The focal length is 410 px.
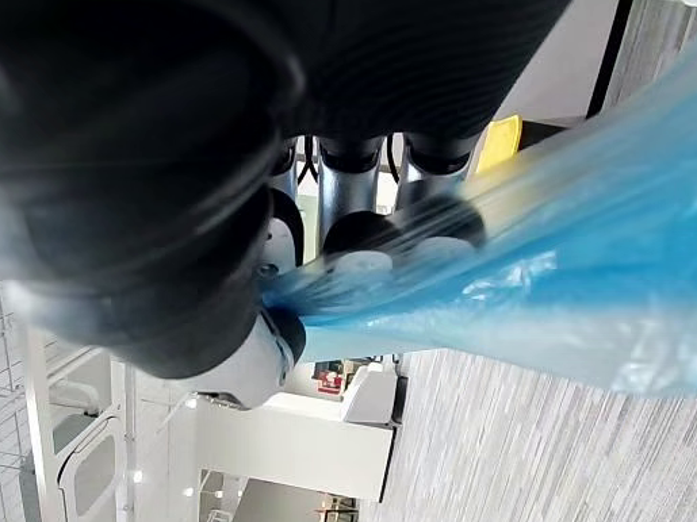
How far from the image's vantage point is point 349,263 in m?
0.104

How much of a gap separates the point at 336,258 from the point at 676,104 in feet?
0.253

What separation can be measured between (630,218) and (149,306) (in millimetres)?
87

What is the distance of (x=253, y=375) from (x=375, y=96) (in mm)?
61

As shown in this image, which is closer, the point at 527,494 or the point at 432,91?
the point at 432,91

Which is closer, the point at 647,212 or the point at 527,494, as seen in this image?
the point at 647,212

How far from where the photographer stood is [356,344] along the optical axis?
0.111 meters

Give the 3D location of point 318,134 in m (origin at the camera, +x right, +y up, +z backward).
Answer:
(-0.006, 0.024, -0.078)

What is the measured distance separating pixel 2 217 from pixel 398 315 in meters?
0.079

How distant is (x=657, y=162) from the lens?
8.3 centimetres

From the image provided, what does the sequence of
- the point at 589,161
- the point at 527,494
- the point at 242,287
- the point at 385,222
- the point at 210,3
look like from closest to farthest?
the point at 210,3, the point at 242,287, the point at 589,161, the point at 385,222, the point at 527,494

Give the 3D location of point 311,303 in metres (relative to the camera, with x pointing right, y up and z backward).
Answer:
(-0.009, -0.011, -0.104)

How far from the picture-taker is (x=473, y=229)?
0.309ft

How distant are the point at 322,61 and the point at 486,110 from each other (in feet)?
0.121

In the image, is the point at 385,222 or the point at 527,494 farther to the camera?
the point at 527,494

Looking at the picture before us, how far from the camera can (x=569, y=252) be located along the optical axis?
86mm

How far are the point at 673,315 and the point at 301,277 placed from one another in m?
0.080

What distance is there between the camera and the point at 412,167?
0.369 ft

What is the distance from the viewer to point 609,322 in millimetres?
90

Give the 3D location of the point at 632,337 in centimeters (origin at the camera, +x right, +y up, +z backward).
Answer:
(6.1, -1.7, -9.2)

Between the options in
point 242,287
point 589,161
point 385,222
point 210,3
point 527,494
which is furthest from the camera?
point 527,494

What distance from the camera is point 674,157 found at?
8.2 cm

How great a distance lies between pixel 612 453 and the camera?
118.3 cm
